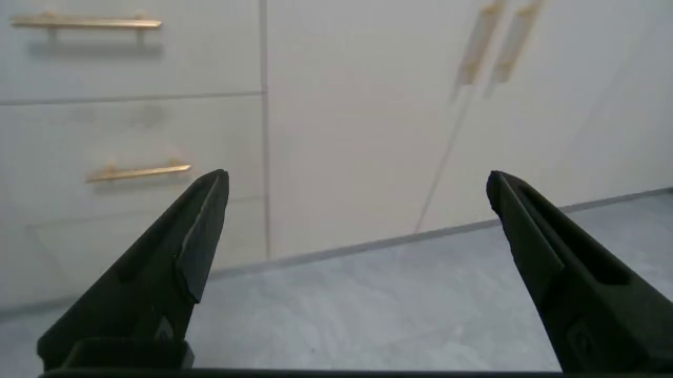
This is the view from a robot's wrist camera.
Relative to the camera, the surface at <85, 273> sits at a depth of 695 mm.
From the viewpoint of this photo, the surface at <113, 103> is 473 mm away.
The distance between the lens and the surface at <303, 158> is 669 mm.
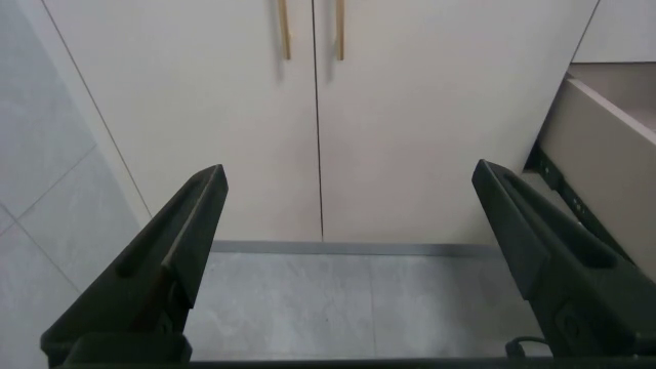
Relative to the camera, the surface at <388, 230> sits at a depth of 756 mm.
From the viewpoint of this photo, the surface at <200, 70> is 504 mm away.
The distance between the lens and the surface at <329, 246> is 874 mm.
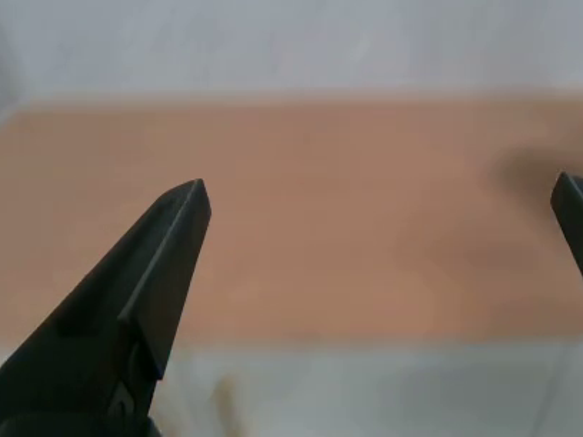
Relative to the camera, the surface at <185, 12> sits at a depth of 774 mm.
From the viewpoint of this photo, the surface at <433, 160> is 606 mm away.
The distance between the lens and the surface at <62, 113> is 807 mm.
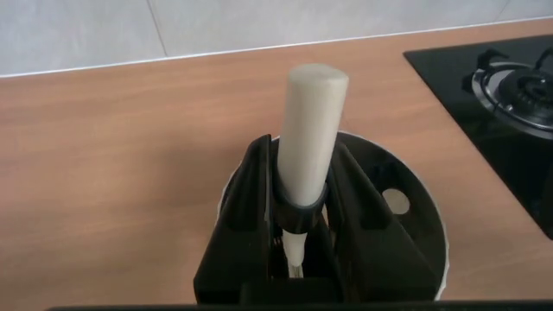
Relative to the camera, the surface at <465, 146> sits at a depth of 448 mm.
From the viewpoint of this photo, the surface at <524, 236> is 362 mm away.
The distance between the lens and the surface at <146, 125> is 437 mm.
